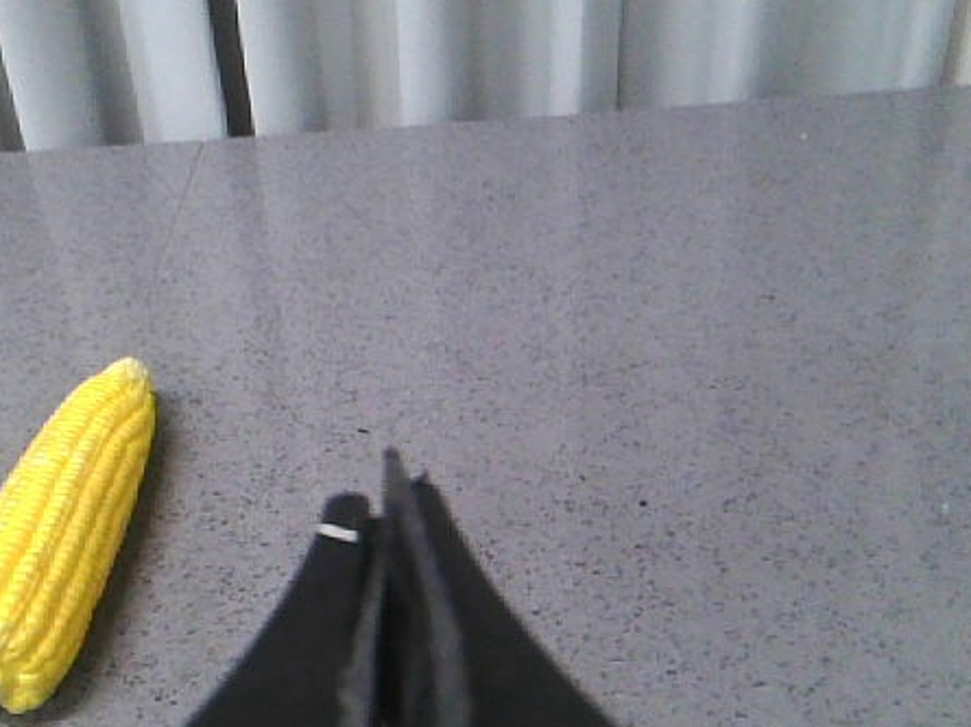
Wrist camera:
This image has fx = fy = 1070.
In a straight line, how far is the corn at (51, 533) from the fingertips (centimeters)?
29.2 cm.
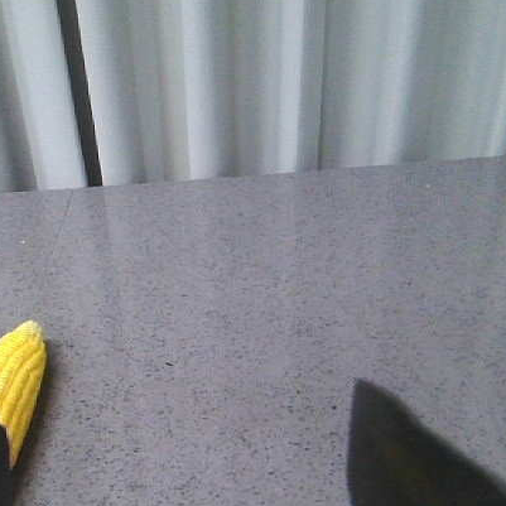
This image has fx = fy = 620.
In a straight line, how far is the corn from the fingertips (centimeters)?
31.3 cm.
